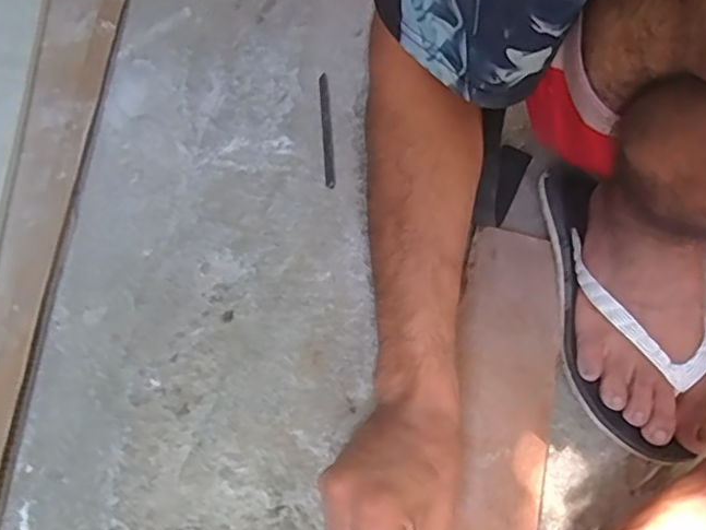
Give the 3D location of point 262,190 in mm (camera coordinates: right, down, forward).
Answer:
(-87, -71, 596)

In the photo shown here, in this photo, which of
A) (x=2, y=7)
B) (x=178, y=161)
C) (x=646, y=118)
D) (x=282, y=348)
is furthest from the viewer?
(x=2, y=7)

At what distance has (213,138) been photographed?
2.109ft

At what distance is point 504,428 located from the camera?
0.445m

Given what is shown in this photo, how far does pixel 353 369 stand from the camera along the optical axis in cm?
49.7

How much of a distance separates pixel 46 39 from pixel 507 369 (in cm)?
61.2

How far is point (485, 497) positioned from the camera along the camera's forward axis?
1.376 feet

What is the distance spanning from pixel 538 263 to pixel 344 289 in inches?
6.65

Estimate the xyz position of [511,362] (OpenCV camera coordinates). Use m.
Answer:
(0.124, 0.076, 0.470)

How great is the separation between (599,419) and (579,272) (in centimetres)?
11.4

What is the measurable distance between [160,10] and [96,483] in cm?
54.8

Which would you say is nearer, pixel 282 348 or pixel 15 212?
pixel 282 348

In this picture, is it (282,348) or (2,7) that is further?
(2,7)

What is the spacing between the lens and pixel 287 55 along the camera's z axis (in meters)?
0.700

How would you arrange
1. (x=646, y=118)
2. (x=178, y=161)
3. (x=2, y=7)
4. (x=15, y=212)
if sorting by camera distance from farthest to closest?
(x=2, y=7) > (x=178, y=161) > (x=15, y=212) > (x=646, y=118)

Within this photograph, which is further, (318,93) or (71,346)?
(318,93)

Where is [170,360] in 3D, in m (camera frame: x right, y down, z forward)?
(-0.148, 0.078, 0.505)

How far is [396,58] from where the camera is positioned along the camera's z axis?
0.378 meters

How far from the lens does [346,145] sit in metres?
0.619

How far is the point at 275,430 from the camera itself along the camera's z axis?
18.54 inches

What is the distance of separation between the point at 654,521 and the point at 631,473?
109 millimetres

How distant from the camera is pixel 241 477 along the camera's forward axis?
1.486 ft

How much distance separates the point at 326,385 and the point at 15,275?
284 millimetres
